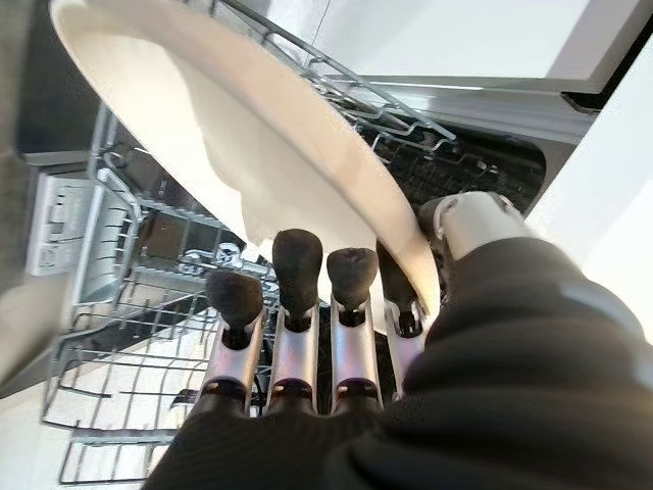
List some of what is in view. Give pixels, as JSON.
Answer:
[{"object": "plate", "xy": [236, 154]}]

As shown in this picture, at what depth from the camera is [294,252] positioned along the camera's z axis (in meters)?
0.088
